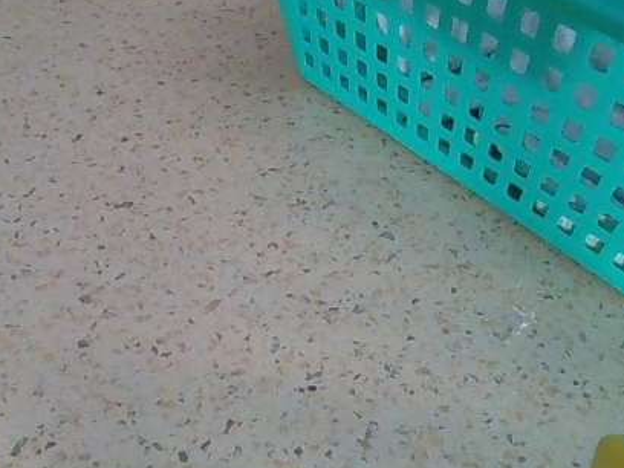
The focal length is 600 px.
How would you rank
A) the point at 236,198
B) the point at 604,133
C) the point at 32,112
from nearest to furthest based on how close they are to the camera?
the point at 604,133 → the point at 236,198 → the point at 32,112

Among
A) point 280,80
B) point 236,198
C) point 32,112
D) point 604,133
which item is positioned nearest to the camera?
point 604,133

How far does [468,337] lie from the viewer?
19.9 centimetres

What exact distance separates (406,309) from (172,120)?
133mm

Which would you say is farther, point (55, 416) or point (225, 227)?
point (225, 227)

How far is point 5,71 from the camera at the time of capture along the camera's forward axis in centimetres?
27.8

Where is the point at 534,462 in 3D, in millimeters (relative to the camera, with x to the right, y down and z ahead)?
(64, 66, 174)

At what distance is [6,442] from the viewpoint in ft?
0.54

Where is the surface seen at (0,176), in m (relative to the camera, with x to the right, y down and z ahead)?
(-0.125, -0.023, 0.234)

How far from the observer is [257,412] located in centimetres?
17.8

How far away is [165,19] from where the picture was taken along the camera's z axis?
31.4cm

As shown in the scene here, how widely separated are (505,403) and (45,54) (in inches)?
10.19

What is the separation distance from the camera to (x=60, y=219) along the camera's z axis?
22.1cm

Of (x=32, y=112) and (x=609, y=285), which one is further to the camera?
(x=32, y=112)

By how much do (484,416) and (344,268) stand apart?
0.221 ft

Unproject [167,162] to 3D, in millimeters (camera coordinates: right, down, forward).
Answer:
(-60, -29, 245)

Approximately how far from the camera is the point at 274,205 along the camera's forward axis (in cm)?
23.2

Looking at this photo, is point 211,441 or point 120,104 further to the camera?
point 120,104

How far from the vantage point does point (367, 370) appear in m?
0.19

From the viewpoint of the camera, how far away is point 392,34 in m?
0.21

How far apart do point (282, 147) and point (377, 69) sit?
52mm

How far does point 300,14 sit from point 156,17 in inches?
4.33

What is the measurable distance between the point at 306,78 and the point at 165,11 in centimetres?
10.0
